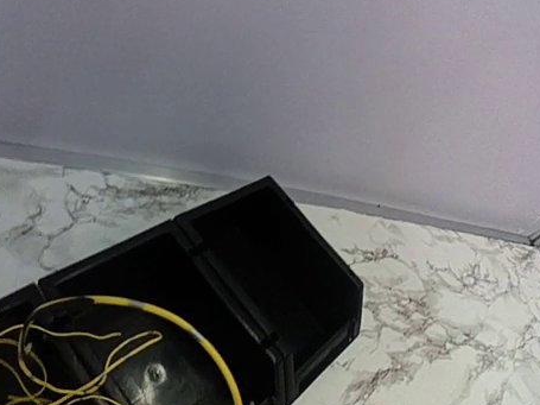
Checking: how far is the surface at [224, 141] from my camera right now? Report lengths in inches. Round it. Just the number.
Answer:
18
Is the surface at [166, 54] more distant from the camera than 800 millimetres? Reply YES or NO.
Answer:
NO
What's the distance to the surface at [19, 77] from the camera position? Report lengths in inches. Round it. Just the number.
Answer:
13
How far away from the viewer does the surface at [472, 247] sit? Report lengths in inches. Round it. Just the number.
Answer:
26
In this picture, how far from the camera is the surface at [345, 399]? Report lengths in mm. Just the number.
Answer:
369
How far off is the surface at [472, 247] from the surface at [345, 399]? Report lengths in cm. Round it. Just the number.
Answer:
42
